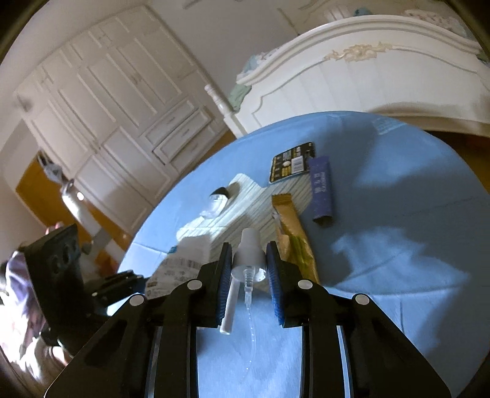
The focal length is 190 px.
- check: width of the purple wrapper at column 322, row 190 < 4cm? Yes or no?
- yes
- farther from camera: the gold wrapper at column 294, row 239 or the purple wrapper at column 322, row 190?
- the purple wrapper
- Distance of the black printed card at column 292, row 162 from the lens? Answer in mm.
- roughly 240mm
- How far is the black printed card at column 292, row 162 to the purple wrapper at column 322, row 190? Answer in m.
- roughly 0.074m
